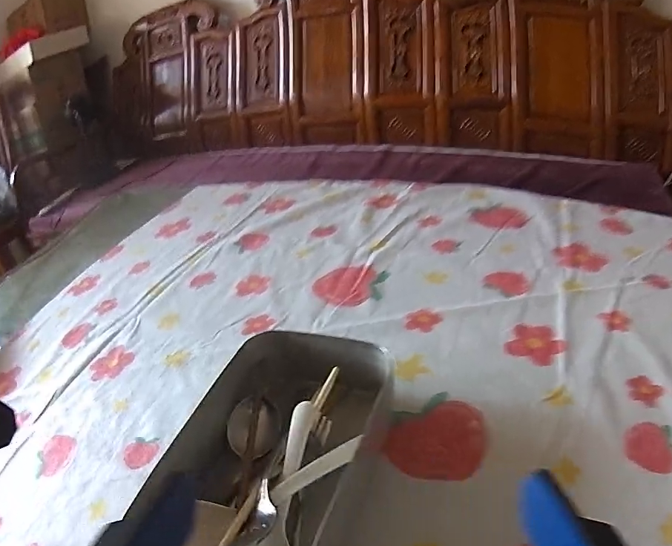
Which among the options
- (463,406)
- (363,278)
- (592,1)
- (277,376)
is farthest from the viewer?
(592,1)

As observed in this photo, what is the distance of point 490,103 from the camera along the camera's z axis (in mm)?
1194

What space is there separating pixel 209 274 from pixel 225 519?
371 millimetres

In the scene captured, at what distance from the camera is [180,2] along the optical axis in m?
1.50

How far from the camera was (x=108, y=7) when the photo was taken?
165.3 centimetres

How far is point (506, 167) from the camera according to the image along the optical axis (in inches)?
42.36

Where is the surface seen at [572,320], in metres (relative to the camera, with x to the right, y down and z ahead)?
(0.228, 0.039, 0.400)

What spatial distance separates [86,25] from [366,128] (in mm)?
1527

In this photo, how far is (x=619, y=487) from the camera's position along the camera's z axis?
0.796 ft

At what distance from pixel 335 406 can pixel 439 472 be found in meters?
0.10

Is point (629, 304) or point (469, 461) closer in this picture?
point (469, 461)

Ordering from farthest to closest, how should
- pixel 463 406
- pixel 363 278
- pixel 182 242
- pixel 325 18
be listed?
pixel 325 18 → pixel 182 242 → pixel 363 278 → pixel 463 406

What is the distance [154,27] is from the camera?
5.200 ft

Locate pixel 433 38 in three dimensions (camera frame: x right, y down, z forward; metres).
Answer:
(0.271, -0.705, 1.204)

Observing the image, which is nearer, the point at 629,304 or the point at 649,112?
the point at 629,304

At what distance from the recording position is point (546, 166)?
1054mm

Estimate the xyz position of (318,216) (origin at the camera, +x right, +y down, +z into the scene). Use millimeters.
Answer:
(-26, -83, 669)

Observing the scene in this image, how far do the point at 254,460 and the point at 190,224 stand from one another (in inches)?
20.40

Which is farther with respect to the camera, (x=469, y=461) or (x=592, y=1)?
(x=592, y=1)

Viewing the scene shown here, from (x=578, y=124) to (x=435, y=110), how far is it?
16.23 inches

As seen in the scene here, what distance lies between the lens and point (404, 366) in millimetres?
380

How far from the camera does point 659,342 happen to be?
35.3 centimetres

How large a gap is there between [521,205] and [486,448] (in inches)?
17.16
